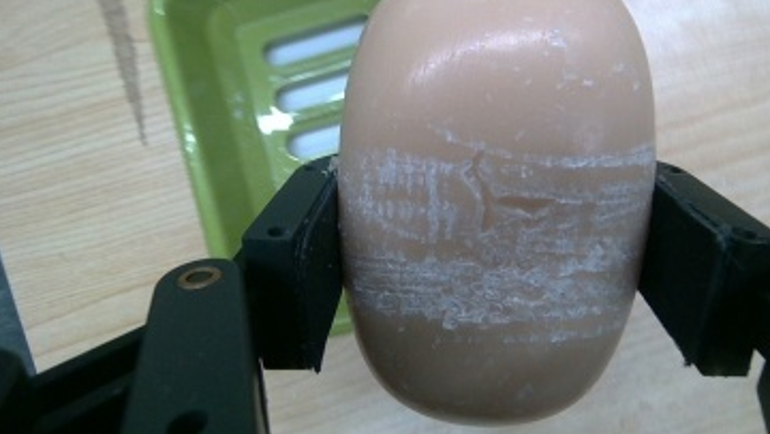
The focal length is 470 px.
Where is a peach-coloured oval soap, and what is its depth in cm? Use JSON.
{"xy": [497, 169], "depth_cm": 7.1}
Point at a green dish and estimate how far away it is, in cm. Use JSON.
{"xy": [264, 3], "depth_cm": 16.7}
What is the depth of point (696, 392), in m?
0.174
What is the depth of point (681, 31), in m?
0.173
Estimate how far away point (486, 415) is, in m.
0.083
